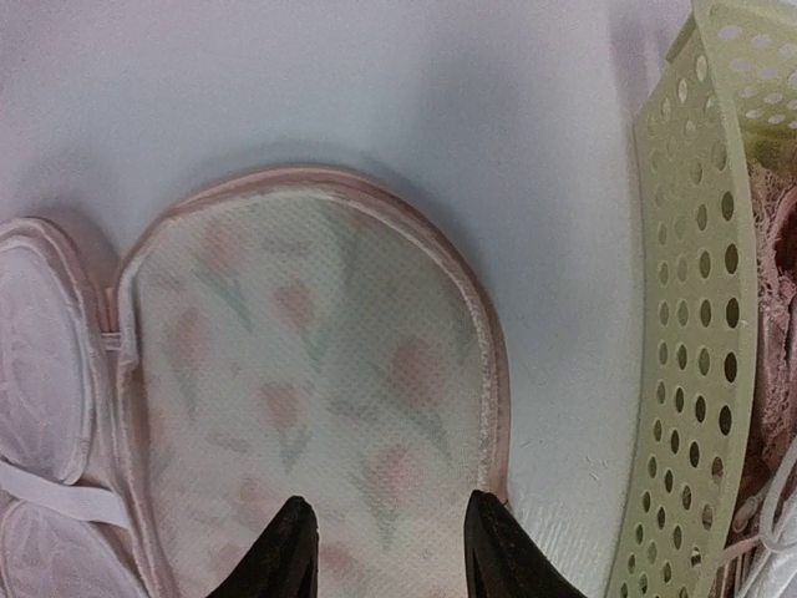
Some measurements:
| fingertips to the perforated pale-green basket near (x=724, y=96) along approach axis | 3.6 centimeters |
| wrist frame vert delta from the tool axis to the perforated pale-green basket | 10.1 centimeters up |
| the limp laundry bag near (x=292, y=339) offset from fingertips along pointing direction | 9.2 centimeters |
